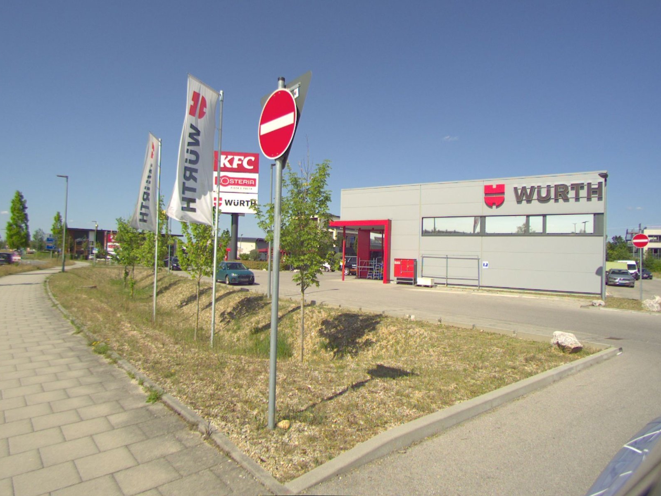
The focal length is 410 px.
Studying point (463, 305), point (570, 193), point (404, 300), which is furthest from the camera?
point (570, 193)

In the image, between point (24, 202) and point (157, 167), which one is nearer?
point (157, 167)

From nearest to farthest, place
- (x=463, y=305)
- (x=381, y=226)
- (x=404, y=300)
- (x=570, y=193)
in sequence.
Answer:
(x=463, y=305) < (x=404, y=300) < (x=570, y=193) < (x=381, y=226)

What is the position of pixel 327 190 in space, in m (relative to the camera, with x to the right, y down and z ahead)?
(-0.07, -1.35, 10.06)

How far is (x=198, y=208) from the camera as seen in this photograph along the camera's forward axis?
12019 millimetres

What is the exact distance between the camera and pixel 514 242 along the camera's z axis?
2518 centimetres

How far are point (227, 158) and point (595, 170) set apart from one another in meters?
58.7

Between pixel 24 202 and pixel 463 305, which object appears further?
pixel 24 202

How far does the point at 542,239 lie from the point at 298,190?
62.0 feet

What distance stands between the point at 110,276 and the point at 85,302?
34.3 metres

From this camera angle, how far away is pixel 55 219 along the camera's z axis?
53480 millimetres

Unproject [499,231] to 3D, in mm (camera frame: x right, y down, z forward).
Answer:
(10322, -991, 25736)

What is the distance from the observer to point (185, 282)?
92.9 feet

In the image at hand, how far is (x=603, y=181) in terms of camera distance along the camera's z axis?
23.0 metres

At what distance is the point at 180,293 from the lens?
25.3m

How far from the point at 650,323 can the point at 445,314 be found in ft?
19.9

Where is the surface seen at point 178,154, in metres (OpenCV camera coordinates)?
(-4.24, -2.51, 11.20)

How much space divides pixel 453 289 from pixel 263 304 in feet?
40.9

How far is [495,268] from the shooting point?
25.7 metres

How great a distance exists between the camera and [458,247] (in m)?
26.8

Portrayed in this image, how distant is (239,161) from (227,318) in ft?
190

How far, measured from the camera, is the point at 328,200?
390 inches
